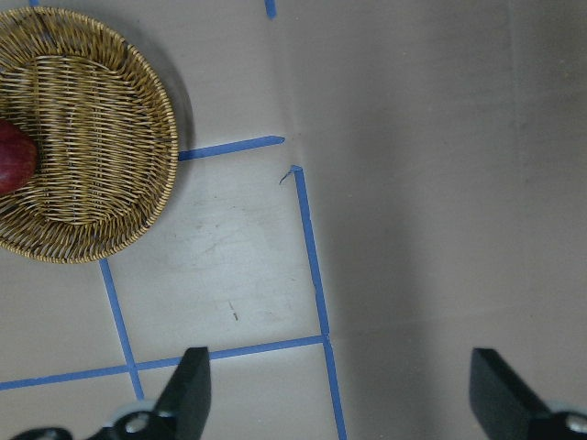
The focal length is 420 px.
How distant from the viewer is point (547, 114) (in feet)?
1.465

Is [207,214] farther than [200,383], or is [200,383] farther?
[207,214]

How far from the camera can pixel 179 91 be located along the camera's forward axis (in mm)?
445

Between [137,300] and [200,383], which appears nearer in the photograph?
[200,383]

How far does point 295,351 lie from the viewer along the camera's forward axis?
50.2 centimetres

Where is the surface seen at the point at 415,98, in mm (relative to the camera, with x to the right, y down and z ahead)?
(123, -127, 445)

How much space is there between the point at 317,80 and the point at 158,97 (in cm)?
16.2

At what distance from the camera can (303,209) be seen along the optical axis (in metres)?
0.469

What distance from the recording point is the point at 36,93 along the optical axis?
0.434 m

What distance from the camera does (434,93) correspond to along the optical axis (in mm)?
444

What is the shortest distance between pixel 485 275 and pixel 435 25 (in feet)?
0.907

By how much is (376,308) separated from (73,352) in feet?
1.186

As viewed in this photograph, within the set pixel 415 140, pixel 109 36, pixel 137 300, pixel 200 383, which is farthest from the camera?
pixel 137 300

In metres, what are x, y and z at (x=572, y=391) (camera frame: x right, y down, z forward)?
(0.334, 0.210, 0.511)

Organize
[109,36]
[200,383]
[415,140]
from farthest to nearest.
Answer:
[415,140] > [109,36] > [200,383]

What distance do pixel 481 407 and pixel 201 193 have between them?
14.92 inches

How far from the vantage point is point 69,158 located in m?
0.451

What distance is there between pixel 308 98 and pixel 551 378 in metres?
0.437

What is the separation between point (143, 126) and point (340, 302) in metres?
0.289

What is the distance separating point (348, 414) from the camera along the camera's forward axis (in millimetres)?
518

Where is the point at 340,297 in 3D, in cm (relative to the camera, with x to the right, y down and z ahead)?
(5.0, 9.0, 48.8)

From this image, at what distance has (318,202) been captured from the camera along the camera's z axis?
46.7 cm

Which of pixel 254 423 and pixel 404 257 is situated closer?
pixel 404 257
